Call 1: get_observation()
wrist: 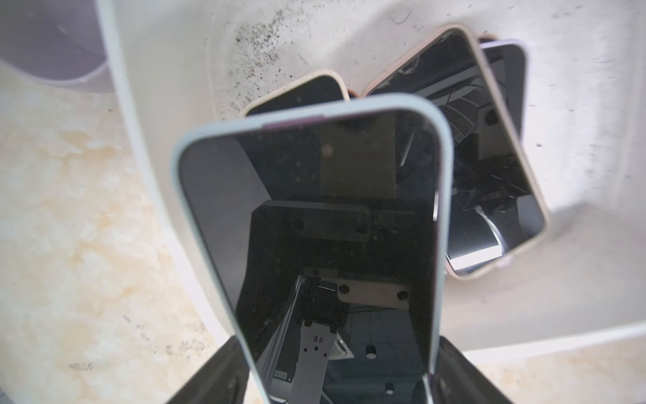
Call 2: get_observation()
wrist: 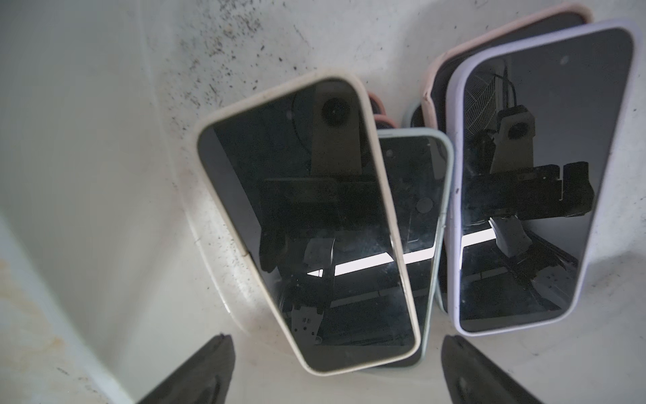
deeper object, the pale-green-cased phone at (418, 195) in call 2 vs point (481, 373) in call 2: The pale-green-cased phone at (418, 195) in call 2.
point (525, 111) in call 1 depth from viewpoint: 18.0 cm.
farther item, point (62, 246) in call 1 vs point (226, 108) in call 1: Point (62, 246) in call 1.
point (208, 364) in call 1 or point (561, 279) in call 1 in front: Point (208, 364) in call 1.
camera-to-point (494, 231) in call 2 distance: 12.0 cm.
